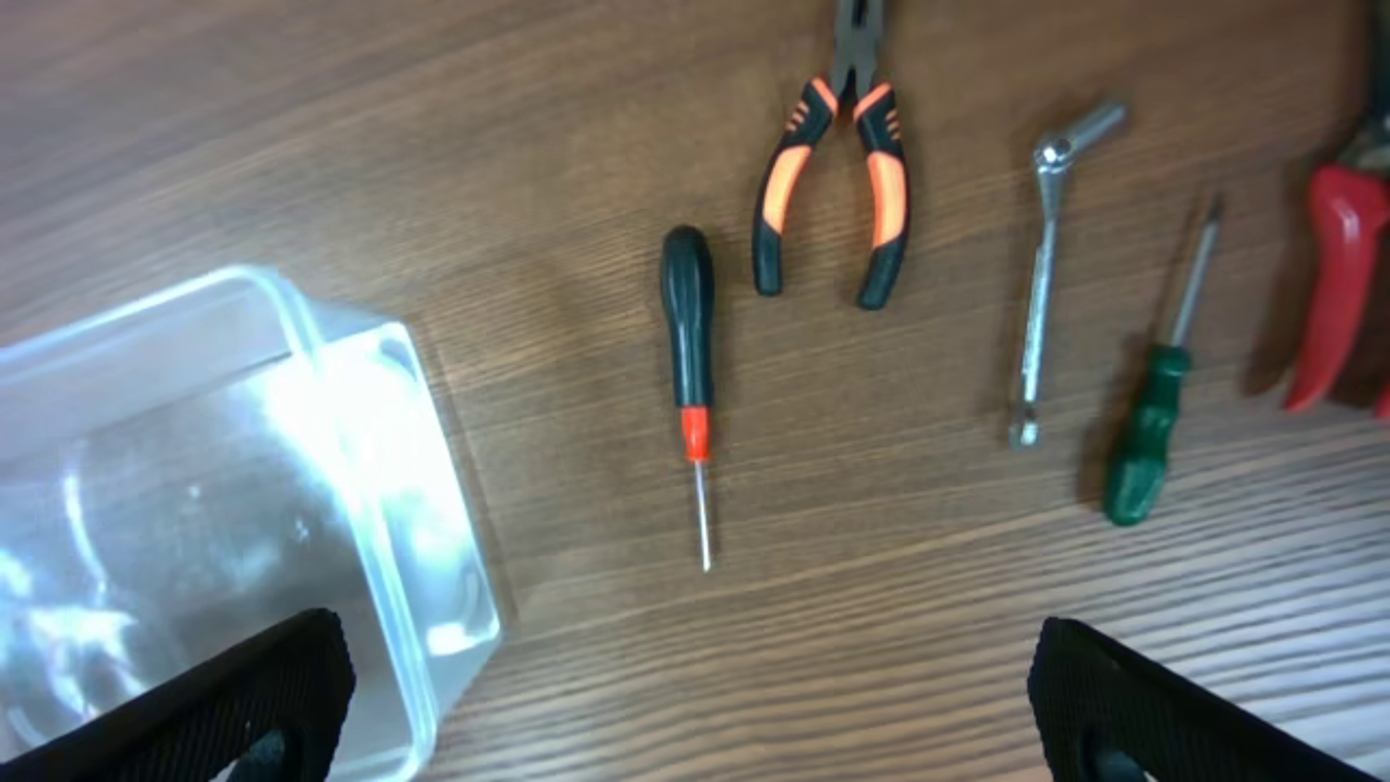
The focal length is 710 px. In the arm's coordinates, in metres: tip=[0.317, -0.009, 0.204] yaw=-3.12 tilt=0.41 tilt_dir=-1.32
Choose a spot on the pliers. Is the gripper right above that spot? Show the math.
Pliers: pixel (872, 107)
Going straight down, the gripper lands at: (740, 455)
Offset right in the picture ≈ 0.052 m
Offset up in the picture ≈ 0.144 m
Picture right, in the arm's axes = (cos(yaw), sin(yaw)) = (cos(-3.12), sin(-3.12)) = (-1.000, -0.022)
Picture up, in the arm's axes = (-sin(yaw), cos(yaw)) = (0.022, -1.000)
Move = offset right × picture right + offset up × picture up = 0.052 × (-1.000, -0.022) + 0.144 × (0.022, -1.000) = (-0.049, -0.145) m
Target = tip + move = (0.317, -0.009) + (-0.049, -0.145) = (0.268, -0.154) m
Distance to move = √((-0.049)² + (-0.145)²) = 0.153 m
Lined up (within 0.02 m)? 0.153 ≥ 0.02, so no
